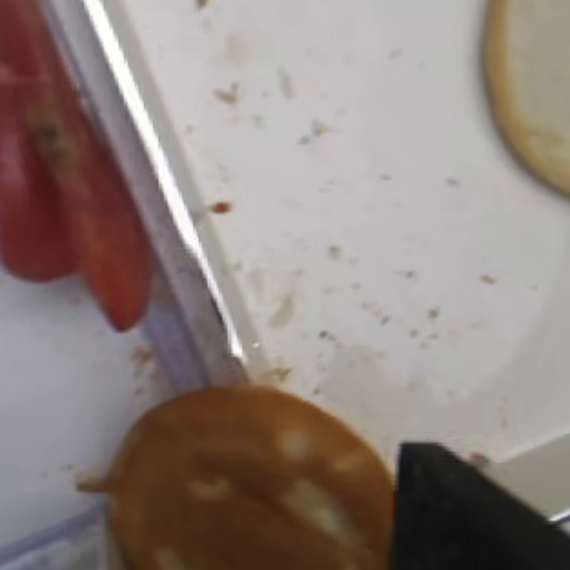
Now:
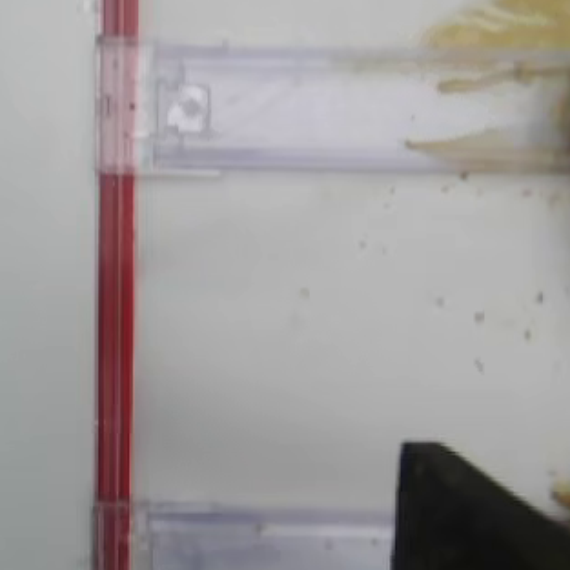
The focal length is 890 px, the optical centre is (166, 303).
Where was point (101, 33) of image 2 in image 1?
out of view
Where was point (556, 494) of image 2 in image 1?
[79, 485]
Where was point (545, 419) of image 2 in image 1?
[34, 418]
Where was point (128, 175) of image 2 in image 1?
out of view
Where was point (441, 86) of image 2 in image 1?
out of view
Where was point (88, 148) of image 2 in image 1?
out of view
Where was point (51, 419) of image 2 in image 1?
out of view
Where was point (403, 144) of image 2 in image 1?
out of view
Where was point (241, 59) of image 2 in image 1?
out of view
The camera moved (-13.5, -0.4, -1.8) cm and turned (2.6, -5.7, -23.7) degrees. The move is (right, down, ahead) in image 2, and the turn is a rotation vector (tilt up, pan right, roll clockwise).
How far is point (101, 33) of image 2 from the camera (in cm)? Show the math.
Match in image 1: out of view, so can't triangulate
Estimated depth ≈ 25.6 cm
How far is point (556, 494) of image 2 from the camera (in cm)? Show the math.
Match in image 1: (79, 485)
Lens distortion: small
Corrected for the turn = (79, 485) rotated by (-2.6, 5.7, 23.7) degrees = (91, 492)
Shift in x = 91 − 556 = -465 px
Pixels from centre = 91 − 166 = -75 px
Depth = (focal length × move right − pixels from centre × move ahead) / shift = (890 × (-13.5) − (-75) × (-1.8)) / (-465) = (-12015 − 135) / (-465) = -12150 / (-465) = 26.1 cm
